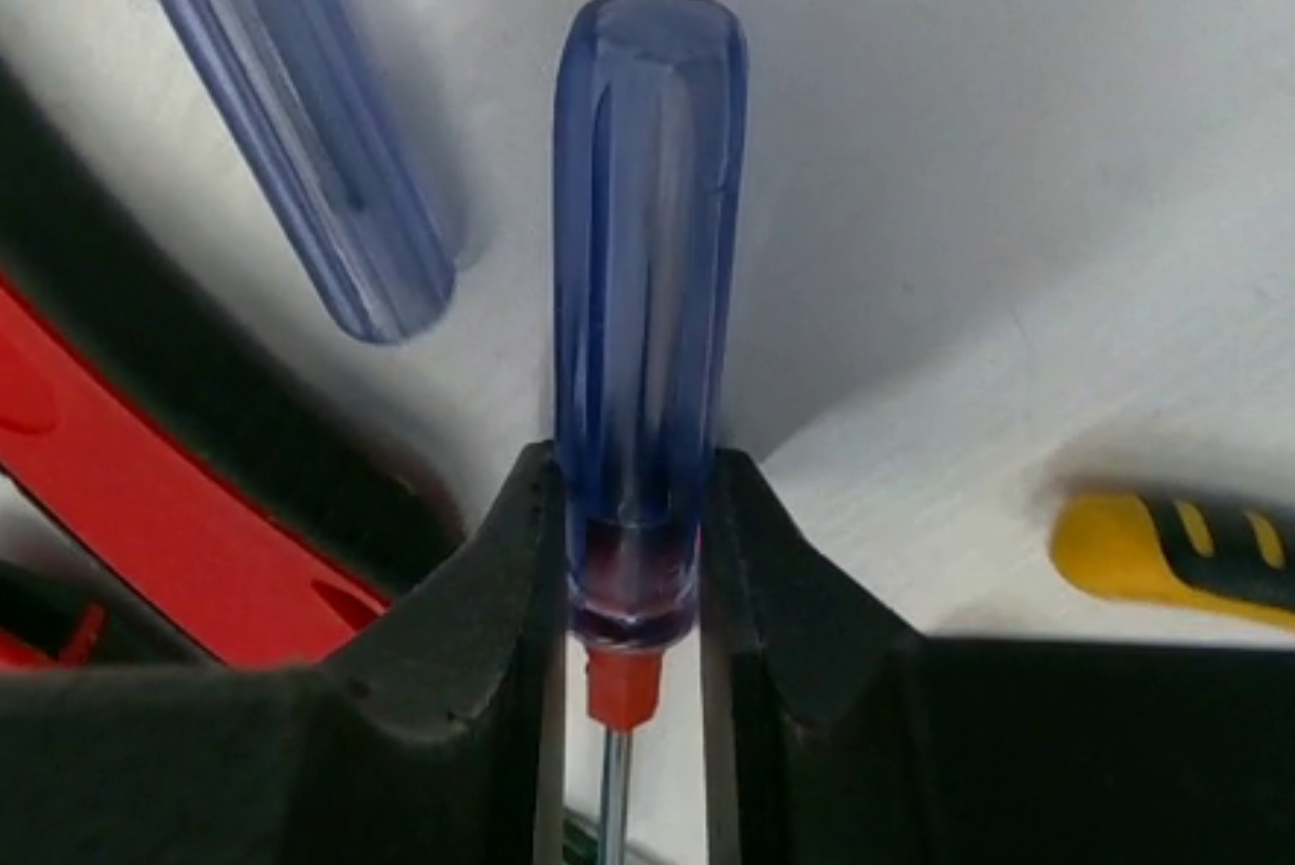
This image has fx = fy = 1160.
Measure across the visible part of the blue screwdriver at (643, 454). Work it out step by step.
True span ~ 1.8 cm
Edge pixels: (557, 450), (710, 458)
Apparent span = sqrt((710 - 557)**2 + (458 - 450)**2) = 153 px
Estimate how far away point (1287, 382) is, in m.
0.133
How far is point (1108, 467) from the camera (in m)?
0.143
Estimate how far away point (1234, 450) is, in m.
0.139
